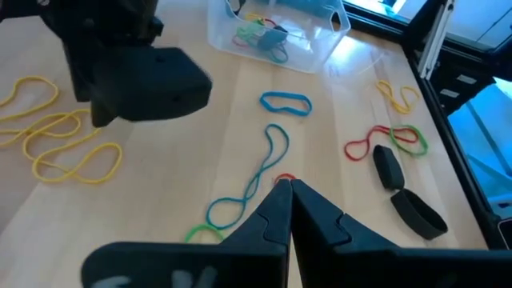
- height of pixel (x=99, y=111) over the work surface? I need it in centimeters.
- around 4.6 cm
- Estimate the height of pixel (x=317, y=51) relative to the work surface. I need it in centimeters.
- around 4.0 cm
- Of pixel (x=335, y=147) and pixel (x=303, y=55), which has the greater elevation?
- pixel (x=303, y=55)
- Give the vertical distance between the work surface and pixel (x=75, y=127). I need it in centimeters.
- around 0.0 cm
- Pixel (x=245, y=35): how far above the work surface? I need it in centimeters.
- around 3.5 cm
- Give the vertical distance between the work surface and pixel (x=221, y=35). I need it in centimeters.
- around 2.4 cm
